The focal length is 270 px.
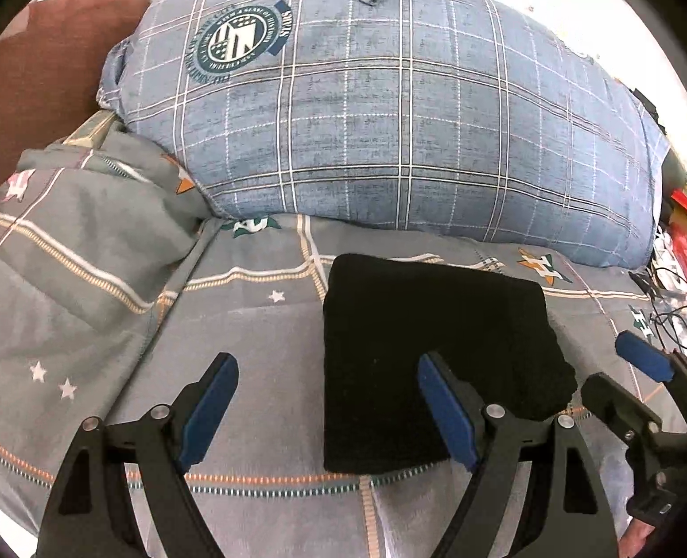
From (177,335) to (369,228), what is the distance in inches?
11.17

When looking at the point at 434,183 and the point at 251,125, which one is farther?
the point at 434,183

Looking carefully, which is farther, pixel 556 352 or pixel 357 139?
pixel 357 139

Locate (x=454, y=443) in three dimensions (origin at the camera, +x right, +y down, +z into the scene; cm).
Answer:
(3.6, 5.3, 7.1)

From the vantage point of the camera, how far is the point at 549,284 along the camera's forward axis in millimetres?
314

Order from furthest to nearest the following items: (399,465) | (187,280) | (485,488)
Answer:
(187,280) → (399,465) → (485,488)

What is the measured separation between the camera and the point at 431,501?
13.1 centimetres

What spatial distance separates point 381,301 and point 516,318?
0.376 feet

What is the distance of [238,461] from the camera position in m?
0.146

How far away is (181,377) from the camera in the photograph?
7.40 inches

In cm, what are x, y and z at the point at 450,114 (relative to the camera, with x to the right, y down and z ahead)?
(15.0, -22.5, 30.5)

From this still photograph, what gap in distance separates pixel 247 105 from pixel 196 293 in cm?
25.2

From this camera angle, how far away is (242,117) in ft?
0.985

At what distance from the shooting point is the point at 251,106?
29.6cm

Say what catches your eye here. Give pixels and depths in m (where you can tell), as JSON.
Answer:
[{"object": "rumpled grey duvet", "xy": [75, 268]}, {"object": "grey bedspread", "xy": [253, 339], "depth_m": 0.223}, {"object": "black pants", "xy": [412, 347], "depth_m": 0.173}, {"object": "big blue plaid pillow", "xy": [385, 125], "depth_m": 0.313}]

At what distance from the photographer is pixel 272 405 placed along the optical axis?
180 mm

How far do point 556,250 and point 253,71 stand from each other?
0.588 m

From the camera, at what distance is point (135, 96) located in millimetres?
262
